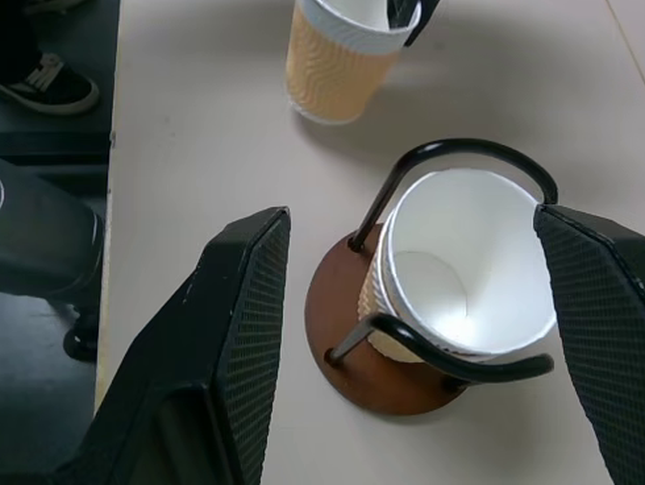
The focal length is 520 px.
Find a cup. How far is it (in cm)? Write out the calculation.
Location: (345, 46)
Edge pixels: (292, 24), (407, 39)
Size in pixels = √((407 - 292)² + (39 - 24)²) = 116 px
Actual size ≈ 6.3 cm
Depth = focal length × actual size / size in pixels = 520 × 6.3 / 116 = 28.2 cm
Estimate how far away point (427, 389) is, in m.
0.279
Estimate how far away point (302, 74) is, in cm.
30.4
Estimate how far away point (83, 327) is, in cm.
85.8
